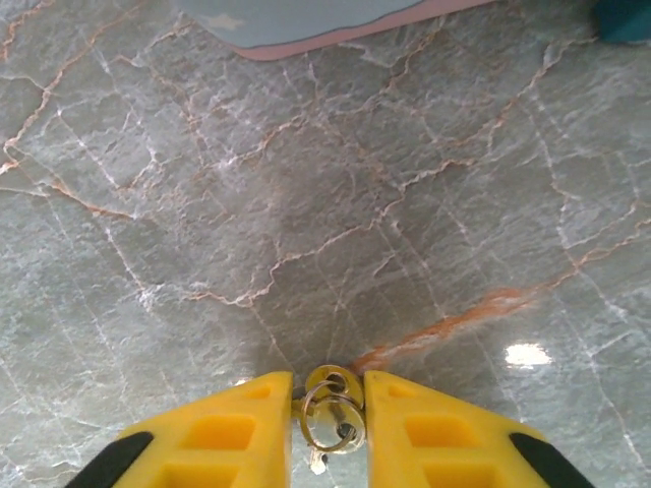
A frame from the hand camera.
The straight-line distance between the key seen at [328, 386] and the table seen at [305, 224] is 3.8 cm.
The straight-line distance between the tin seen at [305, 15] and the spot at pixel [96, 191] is 6.4 cm.
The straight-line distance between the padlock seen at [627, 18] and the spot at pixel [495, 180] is 3.4 cm.
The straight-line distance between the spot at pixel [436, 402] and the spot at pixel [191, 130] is 7.8 cm.
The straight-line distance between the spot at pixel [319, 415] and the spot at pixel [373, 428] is 2.7 cm.
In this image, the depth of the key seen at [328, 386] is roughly 9.2 cm.
